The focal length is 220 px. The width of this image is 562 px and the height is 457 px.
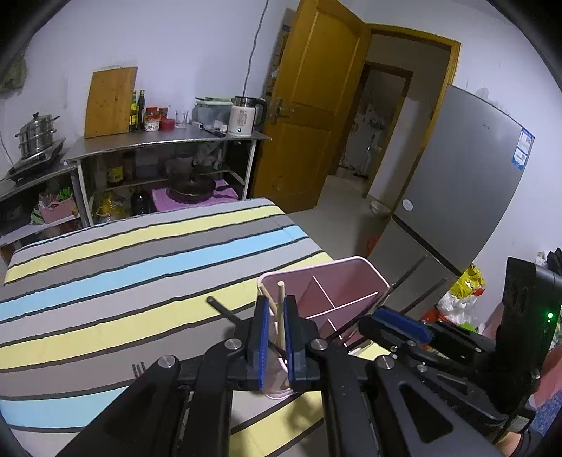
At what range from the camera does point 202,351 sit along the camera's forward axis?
0.253 meters

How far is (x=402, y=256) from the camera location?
1.003 metres

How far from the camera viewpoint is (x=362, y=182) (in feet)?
11.484

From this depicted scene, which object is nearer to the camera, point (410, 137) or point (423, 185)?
point (423, 185)

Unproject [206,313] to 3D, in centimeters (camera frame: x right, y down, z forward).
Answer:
(-10.8, 10.1, 30.2)

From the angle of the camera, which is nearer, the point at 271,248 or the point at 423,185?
the point at 271,248

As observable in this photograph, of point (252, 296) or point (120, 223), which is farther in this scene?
point (120, 223)

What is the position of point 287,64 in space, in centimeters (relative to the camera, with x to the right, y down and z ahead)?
(5.9, -114.4, 100.2)

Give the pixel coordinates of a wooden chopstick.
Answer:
[281,316]

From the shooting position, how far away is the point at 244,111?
1011 mm

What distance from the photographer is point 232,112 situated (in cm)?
102.7

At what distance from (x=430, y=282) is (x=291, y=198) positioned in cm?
133.5

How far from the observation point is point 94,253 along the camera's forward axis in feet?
1.025

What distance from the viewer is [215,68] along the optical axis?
105.9 cm

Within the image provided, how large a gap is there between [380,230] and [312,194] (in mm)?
891

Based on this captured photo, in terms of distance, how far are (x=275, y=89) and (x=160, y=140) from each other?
2.547 ft

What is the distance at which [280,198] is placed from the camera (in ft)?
5.916

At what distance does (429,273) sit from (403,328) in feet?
3.201
